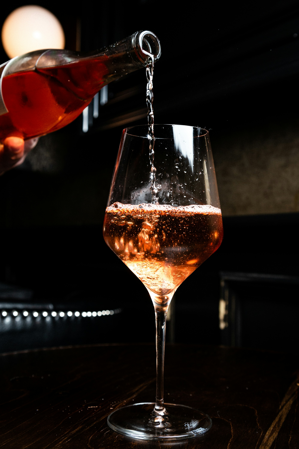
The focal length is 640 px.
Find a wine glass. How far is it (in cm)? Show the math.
Pixel: (163, 246)
Edge pixels: (159, 439), (166, 125)
Size in the image = √((166 − 159)² + (439 − 125)²) = 314 px
Actual size ≈ 24.4 cm
Distance from the camera = focal length × actual size / size in the image = 640 × 24.4 / 314 = 49.7 cm
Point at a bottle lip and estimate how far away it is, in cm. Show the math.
Pixel: (149, 45)
Edge pixels: (139, 31), (154, 60)
Size in the image = √((154 − 139)² + (60 − 31)²) = 33 px
Actual size ≈ 2.8 cm
Distance from the camera = focal length × actual size / size in the image = 640 × 2.8 / 33 = 54.3 cm
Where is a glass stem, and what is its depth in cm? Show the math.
Pixel: (160, 357)
Edge pixels: (160, 306), (160, 414)
Size in the image = 414 − 306 = 108 px
Actual size ≈ 8.2 cm
Distance from the camera = focal length × actual size / size in the image = 640 × 8.2 / 108 = 48.6 cm
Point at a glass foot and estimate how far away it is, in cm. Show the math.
Pixel: (161, 428)
Edge pixels: (107, 420), (211, 424)
Size in the image = √((211 − 107)² + (424 − 420)²) = 104 px
Actual size ≈ 7.5 cm
Distance from the camera = focal length × actual size / size in the image = 640 × 7.5 / 104 = 46.2 cm
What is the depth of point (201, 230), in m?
0.503
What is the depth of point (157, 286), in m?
0.514
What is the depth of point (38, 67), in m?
0.616
